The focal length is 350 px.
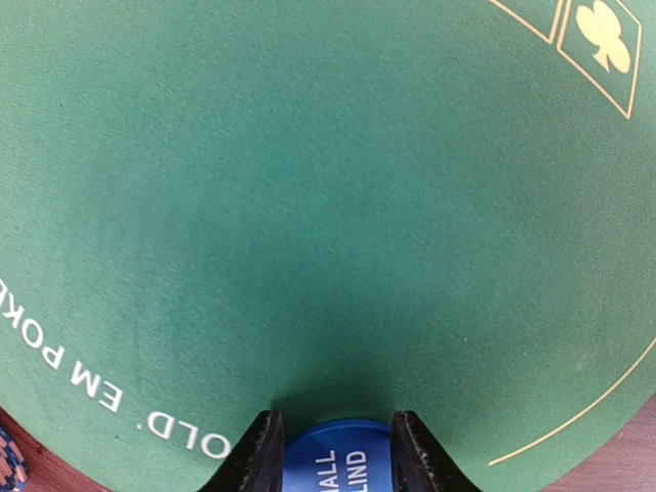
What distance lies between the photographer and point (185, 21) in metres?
0.076

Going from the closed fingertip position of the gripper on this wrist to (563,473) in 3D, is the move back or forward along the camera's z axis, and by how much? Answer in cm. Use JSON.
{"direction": "forward", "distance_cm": 2.1}

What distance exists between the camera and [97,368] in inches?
3.36

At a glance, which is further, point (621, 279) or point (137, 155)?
point (621, 279)

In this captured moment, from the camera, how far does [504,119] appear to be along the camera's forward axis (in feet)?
0.292

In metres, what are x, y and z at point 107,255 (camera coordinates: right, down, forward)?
(-0.062, 0.003, 0.082)

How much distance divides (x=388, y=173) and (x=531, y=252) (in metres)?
0.052

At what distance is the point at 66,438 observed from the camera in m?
0.087

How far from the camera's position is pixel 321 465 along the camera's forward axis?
0.301 ft

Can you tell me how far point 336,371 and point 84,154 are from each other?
0.309ft

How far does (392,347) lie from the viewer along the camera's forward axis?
94 millimetres

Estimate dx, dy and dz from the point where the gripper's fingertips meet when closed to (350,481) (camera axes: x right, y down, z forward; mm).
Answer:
(4, 21, 1)

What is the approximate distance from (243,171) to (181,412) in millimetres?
73

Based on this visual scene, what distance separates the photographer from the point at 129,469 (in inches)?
3.57

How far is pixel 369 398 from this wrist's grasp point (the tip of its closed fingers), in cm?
1.3

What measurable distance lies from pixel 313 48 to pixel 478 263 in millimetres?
74

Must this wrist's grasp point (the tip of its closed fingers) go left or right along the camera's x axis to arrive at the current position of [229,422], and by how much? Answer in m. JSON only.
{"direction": "left", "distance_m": 0.033}

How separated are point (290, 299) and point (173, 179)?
0.043 metres

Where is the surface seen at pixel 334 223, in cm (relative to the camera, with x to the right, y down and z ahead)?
(0.0, -0.5, 8.8)

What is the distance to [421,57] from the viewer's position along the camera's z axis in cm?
8.4

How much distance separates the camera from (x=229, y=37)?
0.257 ft

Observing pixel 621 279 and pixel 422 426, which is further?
pixel 621 279

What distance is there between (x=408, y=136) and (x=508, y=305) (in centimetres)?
5.9

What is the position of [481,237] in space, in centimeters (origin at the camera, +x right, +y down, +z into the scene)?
(4.2, -0.2, 9.2)

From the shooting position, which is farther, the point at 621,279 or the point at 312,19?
the point at 621,279
